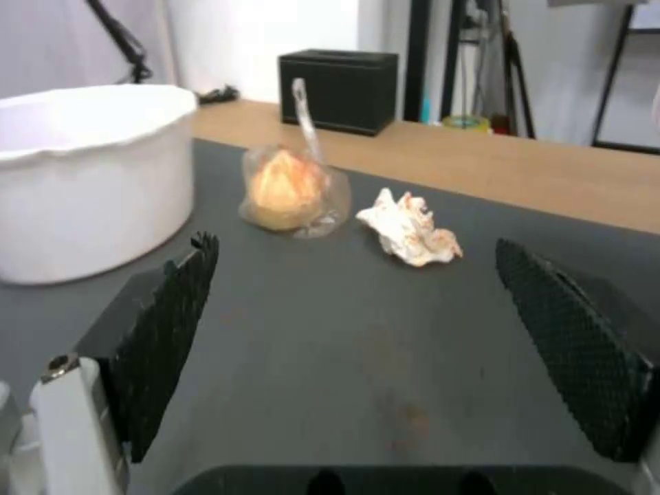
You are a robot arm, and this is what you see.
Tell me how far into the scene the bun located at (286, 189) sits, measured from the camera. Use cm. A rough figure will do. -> 33 cm
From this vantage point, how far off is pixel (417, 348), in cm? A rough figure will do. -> 22 cm
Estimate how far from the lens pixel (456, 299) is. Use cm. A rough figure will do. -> 26 cm
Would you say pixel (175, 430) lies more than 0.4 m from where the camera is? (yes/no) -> no
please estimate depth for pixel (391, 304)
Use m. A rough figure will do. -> 0.25 m
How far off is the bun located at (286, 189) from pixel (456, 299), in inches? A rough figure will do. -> 7 in
